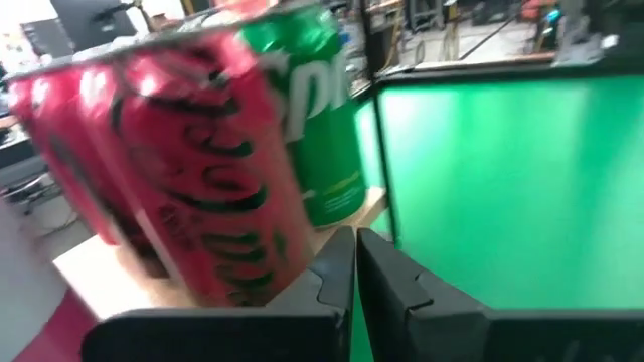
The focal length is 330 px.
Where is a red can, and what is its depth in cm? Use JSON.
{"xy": [179, 117], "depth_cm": 9.9}
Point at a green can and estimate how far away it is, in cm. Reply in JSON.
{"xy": [292, 38], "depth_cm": 14.7}
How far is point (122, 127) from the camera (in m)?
0.099
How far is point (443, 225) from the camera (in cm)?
25.1
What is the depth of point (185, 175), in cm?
10.8
